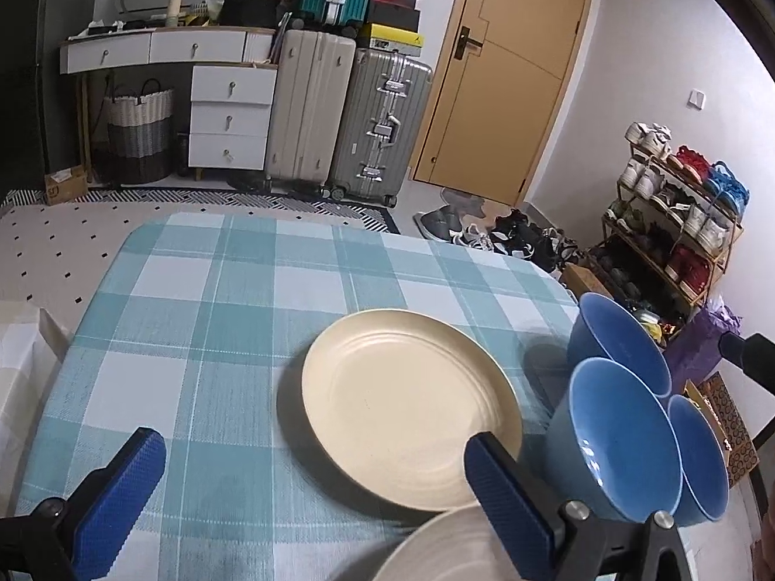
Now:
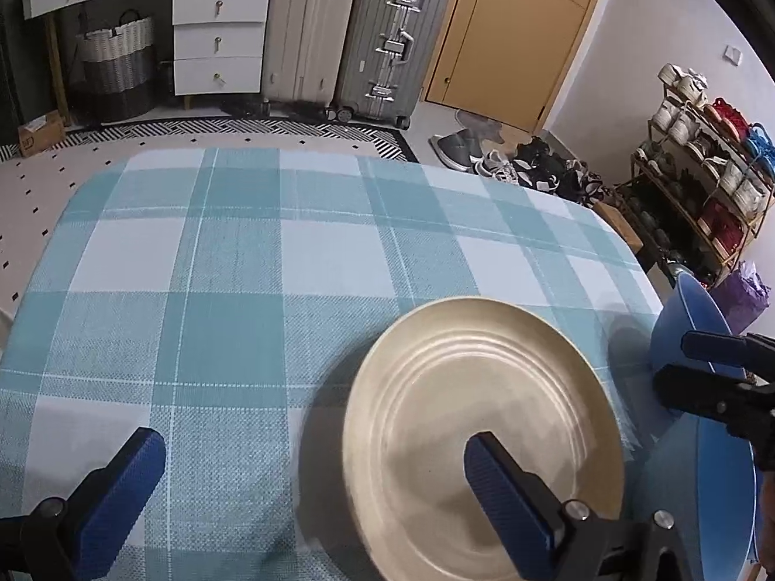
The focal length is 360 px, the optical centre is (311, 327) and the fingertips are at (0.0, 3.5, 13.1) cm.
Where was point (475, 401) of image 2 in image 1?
[399, 379]
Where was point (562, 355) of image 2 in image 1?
[470, 352]
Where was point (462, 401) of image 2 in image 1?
[388, 378]
